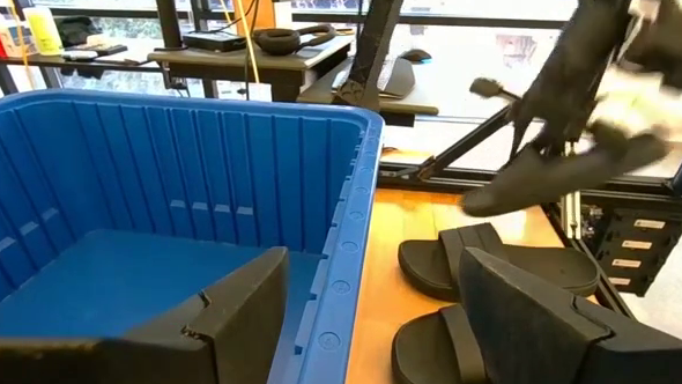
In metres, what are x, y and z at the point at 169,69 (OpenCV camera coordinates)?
(-0.473, -0.336, 1.031)

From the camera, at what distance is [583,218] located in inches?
26.78

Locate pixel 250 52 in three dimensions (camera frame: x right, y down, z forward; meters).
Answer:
(-0.230, -0.352, 0.952)

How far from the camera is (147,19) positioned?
2.971 m

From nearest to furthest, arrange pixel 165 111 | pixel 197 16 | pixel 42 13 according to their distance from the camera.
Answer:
1. pixel 165 111
2. pixel 42 13
3. pixel 197 16

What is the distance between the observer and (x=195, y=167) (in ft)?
1.260

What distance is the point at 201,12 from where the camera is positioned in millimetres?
3024

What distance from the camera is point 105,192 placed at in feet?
1.353

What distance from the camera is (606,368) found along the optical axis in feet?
0.177

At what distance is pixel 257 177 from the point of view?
38.2cm

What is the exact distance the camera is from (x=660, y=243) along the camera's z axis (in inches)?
25.87

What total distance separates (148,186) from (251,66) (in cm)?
63.0

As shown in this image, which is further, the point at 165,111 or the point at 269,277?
the point at 165,111

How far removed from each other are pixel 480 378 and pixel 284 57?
0.869 meters

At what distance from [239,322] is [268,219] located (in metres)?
0.340

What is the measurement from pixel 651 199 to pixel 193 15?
3309 millimetres

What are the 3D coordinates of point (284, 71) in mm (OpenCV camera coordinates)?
(-142, -305, 952)

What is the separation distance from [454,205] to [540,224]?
0.445 feet

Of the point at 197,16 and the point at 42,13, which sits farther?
the point at 197,16

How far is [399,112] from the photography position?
0.923m

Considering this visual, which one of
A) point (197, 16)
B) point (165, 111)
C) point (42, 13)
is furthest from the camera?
point (197, 16)

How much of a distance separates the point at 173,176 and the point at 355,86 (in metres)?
0.337
